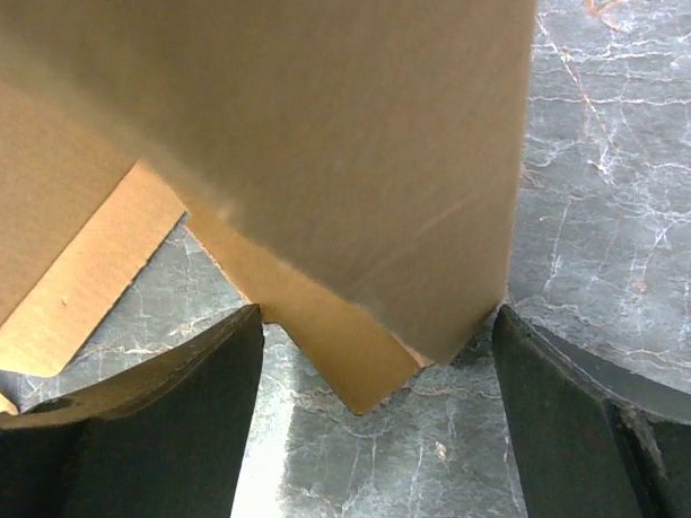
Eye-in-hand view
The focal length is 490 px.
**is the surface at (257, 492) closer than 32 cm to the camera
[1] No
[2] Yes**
[2] Yes

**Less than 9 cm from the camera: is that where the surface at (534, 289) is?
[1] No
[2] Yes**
[1] No

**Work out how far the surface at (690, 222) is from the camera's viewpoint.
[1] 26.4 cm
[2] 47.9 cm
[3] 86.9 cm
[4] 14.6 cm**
[4] 14.6 cm

